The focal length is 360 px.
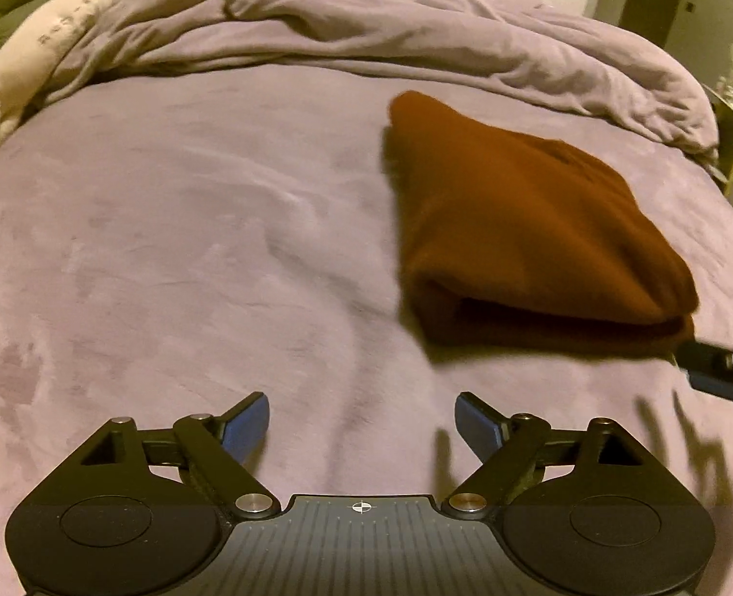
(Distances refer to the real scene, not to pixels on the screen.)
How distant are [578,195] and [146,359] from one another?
29.3 centimetres

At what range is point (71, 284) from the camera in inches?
7.99

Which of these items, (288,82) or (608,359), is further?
(288,82)

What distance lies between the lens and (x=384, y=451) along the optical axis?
16.3 cm

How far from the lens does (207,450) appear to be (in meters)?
0.077

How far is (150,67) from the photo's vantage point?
0.469 meters

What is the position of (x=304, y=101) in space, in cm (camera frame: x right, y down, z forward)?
(-7.4, -23.8, 38.9)

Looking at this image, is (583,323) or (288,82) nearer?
(583,323)

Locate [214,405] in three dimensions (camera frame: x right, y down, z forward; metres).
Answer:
(-0.078, 0.054, 0.168)

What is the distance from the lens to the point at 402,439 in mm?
167

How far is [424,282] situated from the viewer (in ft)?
0.604

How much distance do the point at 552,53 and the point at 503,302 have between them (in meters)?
0.560

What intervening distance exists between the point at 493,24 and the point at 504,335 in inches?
21.97

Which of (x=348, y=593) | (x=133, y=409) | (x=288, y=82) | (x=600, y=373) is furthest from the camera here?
(x=288, y=82)

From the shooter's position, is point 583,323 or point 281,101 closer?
point 583,323

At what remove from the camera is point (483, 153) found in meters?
0.224

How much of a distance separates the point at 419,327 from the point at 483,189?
0.086m

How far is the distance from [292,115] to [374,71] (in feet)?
0.656

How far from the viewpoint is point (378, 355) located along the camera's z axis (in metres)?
0.194

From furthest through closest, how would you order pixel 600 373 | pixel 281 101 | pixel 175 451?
pixel 281 101, pixel 600 373, pixel 175 451

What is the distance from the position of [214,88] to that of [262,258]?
361 mm

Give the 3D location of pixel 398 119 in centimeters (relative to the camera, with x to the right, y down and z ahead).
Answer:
(2.9, -15.8, 29.1)

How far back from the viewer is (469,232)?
17.8 cm
